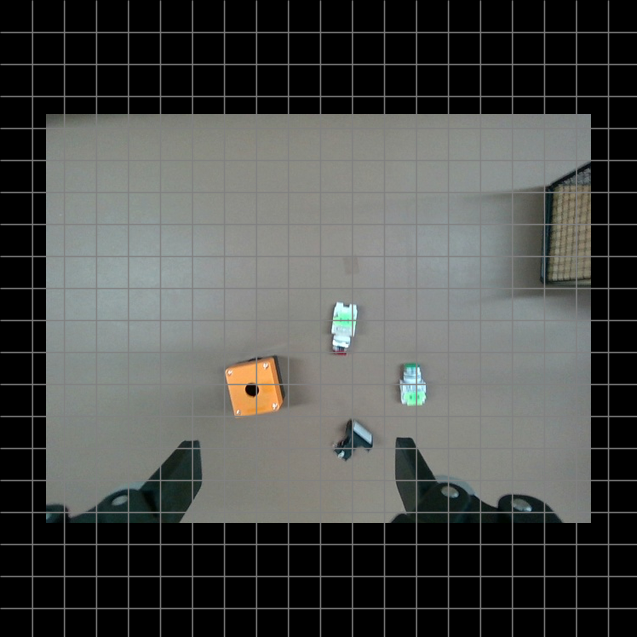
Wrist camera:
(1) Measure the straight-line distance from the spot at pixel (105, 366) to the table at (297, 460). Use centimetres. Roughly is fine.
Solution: 38 cm
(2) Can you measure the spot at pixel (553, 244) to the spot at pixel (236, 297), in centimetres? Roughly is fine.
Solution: 52 cm
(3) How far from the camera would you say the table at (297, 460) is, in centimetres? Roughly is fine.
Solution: 58 cm
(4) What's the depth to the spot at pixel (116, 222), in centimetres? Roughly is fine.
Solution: 56 cm
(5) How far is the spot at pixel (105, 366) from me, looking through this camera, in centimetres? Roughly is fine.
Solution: 58 cm
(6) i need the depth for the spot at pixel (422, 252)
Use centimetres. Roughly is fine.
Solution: 54 cm
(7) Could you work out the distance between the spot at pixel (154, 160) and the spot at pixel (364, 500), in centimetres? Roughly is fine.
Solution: 68 cm
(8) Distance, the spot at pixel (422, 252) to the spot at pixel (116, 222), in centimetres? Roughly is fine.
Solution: 52 cm
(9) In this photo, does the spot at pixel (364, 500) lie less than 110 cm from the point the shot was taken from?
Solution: yes
